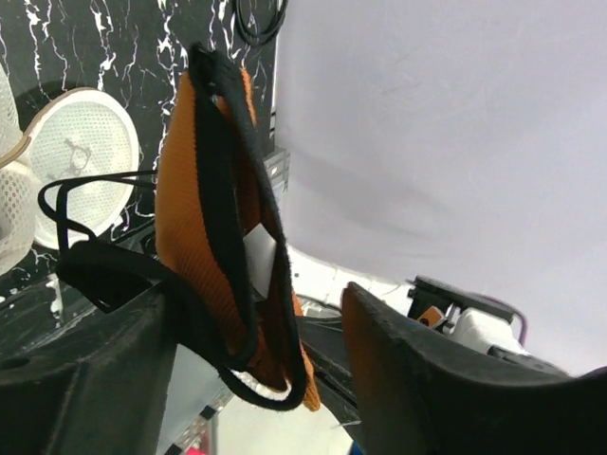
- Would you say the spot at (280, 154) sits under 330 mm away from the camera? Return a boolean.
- False
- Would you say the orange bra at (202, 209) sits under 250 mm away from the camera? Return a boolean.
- True
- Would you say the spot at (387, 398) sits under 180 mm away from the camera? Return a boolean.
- True
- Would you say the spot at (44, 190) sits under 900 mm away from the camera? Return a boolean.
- True
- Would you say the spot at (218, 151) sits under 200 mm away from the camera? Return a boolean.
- True
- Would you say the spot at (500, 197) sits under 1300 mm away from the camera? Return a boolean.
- True
